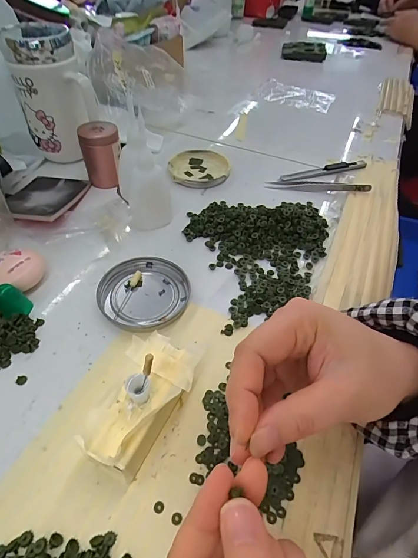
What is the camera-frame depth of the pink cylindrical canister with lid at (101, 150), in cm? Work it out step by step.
Opposite edges: (95, 121), (108, 188)
Real size parallel to the image plane ~ 8.2 cm
Size in the image = sqrt((108 - 95)**2 + (188 - 121)**2) = 68 px
Focal length ~ 330 px
Depth = focal length * real size / size in the image = 330 * 8.2 / 68 = 39.8 cm
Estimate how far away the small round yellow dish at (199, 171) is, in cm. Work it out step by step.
Opposite edges: (167, 168), (230, 168)
Real size parallel to the image plane ~ 8.3 cm
Size in the image = 230 - 167 = 63 px
Depth = focal length * real size / size in the image = 330 * 8.3 / 63 = 43.5 cm
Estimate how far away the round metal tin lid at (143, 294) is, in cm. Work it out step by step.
Opposite edges: (96, 294), (190, 294)
Real size parallel to the image plane ~ 8.5 cm
Size in the image = 190 - 96 = 94 px
Depth = focal length * real size / size in the image = 330 * 8.5 / 94 = 29.8 cm
